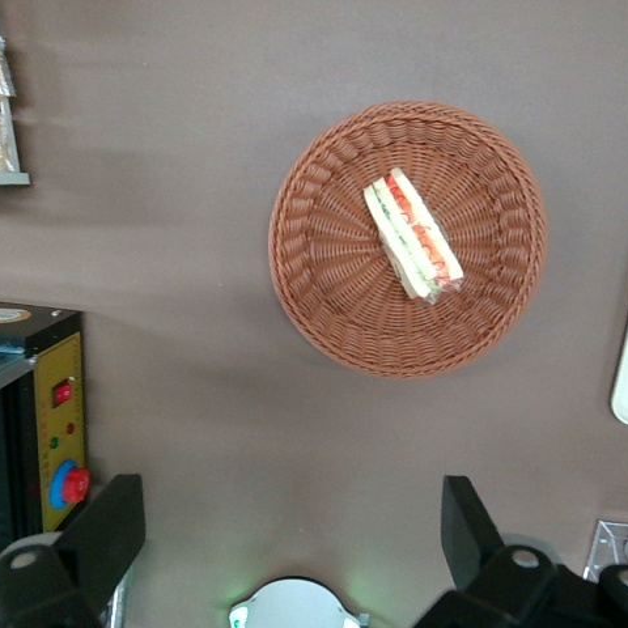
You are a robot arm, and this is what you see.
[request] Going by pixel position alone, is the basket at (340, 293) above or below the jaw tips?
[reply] above
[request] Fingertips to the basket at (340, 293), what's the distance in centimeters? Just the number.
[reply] 44.7
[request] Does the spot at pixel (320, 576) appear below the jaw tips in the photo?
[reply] yes
